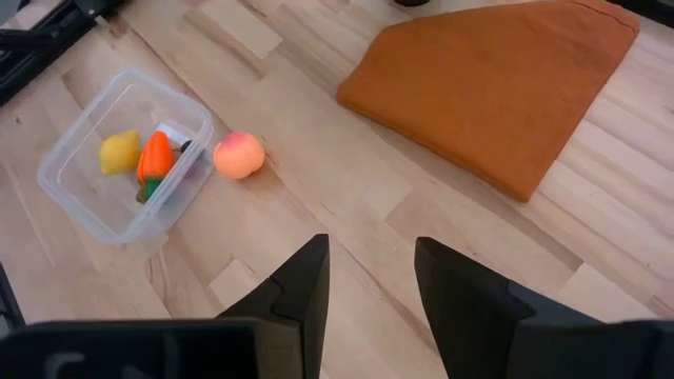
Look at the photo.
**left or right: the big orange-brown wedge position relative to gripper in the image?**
right

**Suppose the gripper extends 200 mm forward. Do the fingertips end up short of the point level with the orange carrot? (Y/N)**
Y

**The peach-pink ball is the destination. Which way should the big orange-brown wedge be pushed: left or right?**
left

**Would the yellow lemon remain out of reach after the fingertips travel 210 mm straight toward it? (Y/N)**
Y

